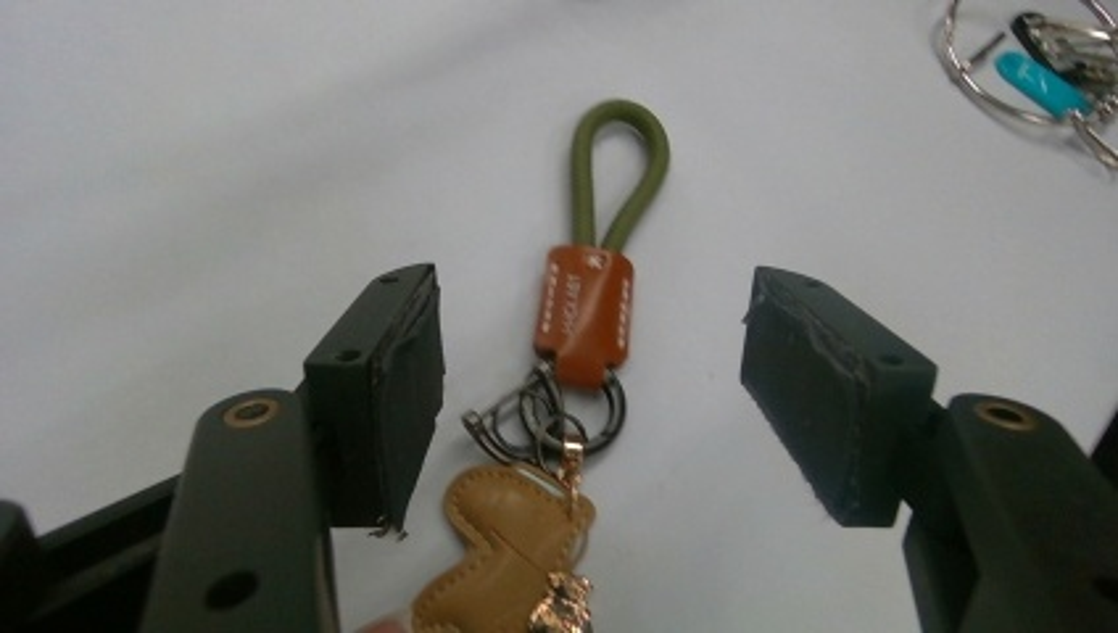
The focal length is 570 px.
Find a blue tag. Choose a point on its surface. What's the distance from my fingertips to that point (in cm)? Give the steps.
Where the fingertips would meet: at (584, 292), depth ~ 10.8 cm
Blue tag: at (1029, 77), depth ~ 27.1 cm
Ahead = object depth - fingertip depth = 27.1 - 10.8 = 16.3 cm
Right of the fingertips ~ 22.0 cm
Down from the fingertips ~ -11.0 cm
Straight-line distance = sqrt(ahead**2 + right**2 + down**2) = sqrt(16.3**2 + 22.0**2 + (-11.0)**2) = 29.5 cm
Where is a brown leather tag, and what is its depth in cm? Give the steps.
Pixel: (589, 283)
Edges: (575, 387), (593, 248)
Apparent size = sqrt((593 - 575)**2 + (387 - 248)**2) = 140 px
True size ~ 4.0 cm
Distance from the camera = focal length * true size / apparent size = 570 * 4.0 / 140 = 16.3 cm
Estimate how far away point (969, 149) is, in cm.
24.4
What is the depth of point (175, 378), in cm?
13.3
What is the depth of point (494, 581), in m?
0.127
